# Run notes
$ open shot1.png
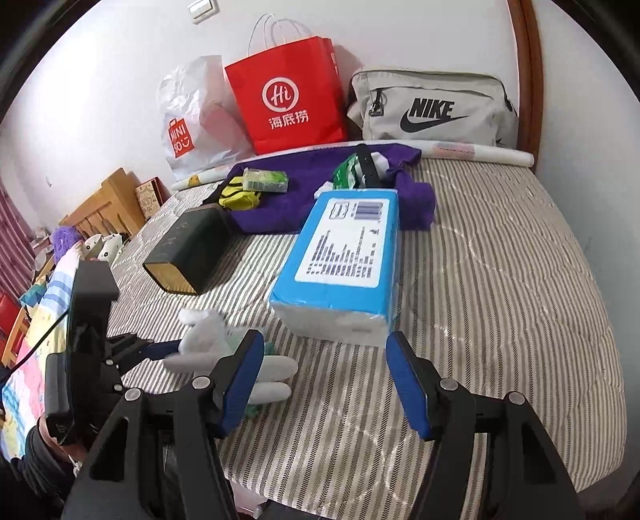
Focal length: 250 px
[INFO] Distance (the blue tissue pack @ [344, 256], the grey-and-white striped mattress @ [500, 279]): 172mm
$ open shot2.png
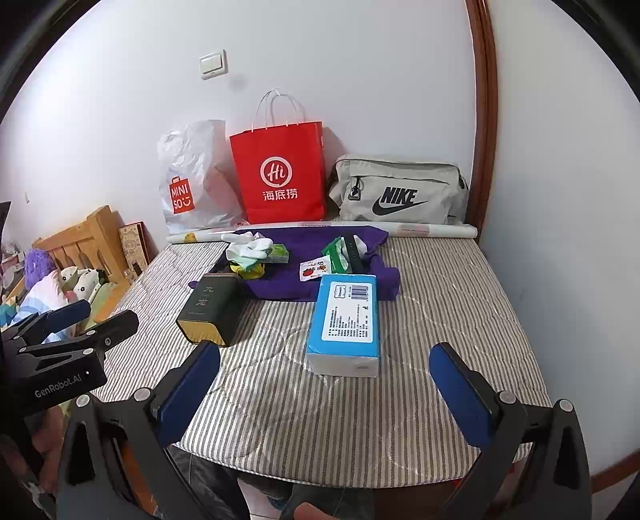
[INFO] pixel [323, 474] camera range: 212mm
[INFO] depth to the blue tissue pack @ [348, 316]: 329mm
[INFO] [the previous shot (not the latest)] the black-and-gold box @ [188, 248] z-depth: 268mm
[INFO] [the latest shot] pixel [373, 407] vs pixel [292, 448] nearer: pixel [292, 448]
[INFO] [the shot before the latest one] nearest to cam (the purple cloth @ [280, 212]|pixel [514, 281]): pixel [514, 281]
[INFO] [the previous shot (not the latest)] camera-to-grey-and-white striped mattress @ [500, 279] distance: 213mm
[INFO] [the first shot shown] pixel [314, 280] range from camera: 184mm
